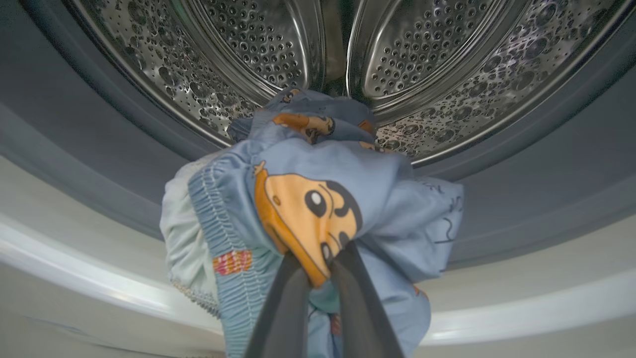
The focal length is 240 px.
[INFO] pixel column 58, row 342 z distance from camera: 181 millimetres
